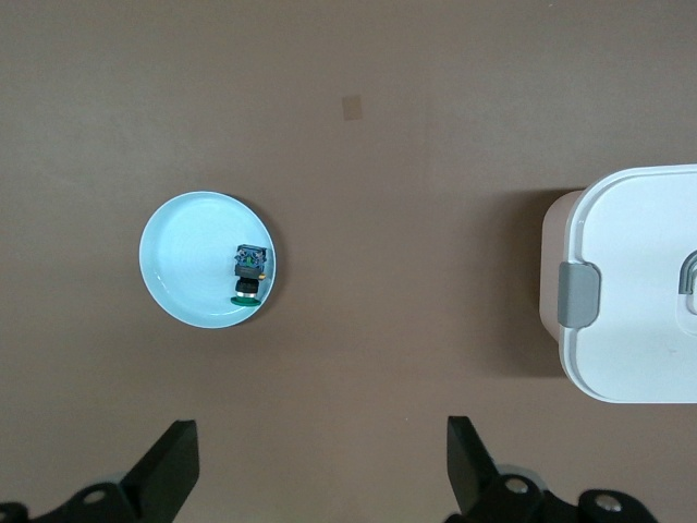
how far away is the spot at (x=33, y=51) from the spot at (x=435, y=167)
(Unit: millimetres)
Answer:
Close to 541 mm.
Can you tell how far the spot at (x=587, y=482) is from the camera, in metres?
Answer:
Depth: 0.61 m.
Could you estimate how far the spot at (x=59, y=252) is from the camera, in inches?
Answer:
The spot at (x=59, y=252) sits about 23 in away.
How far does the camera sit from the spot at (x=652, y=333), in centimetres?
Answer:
It's about 41 cm away.
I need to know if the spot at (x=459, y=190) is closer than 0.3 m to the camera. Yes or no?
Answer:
No.
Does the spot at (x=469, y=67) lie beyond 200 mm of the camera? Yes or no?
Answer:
Yes.
